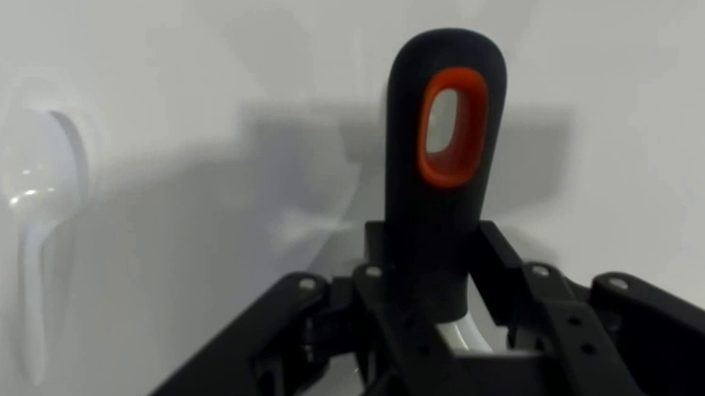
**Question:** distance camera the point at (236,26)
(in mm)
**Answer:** 182

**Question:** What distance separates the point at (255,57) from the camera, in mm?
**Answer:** 187

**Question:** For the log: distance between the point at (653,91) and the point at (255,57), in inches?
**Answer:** 7.2

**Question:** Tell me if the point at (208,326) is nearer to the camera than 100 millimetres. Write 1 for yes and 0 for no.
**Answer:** 0

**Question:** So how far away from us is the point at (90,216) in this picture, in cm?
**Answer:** 20.2

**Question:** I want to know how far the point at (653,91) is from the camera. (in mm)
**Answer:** 214

